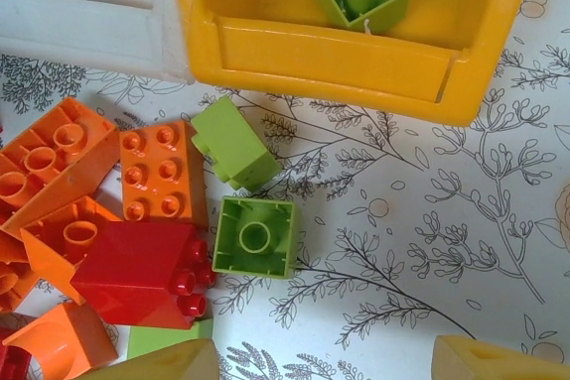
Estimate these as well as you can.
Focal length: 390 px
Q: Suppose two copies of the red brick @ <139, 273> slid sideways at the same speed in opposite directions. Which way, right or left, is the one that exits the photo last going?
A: Right.
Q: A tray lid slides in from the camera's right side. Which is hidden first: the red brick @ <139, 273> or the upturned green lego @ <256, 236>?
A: The upturned green lego.
